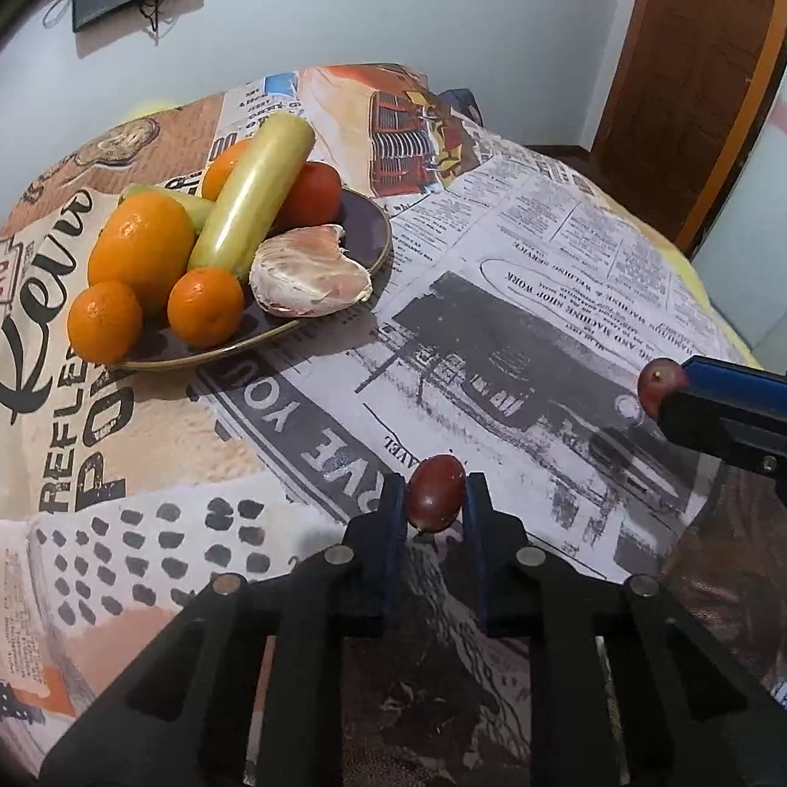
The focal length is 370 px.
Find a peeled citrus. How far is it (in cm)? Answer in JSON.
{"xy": [310, 279], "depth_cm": 12.9}
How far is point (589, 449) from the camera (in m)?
0.148
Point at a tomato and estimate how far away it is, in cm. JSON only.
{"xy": [313, 194], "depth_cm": 18.8}
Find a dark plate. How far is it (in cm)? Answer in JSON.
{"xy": [370, 223], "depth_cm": 20.4}
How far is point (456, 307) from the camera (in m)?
0.187
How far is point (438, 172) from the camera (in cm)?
27.0
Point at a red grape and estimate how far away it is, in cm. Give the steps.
Pixel: (436, 491)
Opposite edges: (433, 533), (436, 455)
Size in the image = √((436 − 433)² + (533 − 455)²) = 78 px
Actual size ≈ 2.6 cm
Distance = focal length × actual size / size in the image = 370 × 2.6 / 78 = 12.3 cm
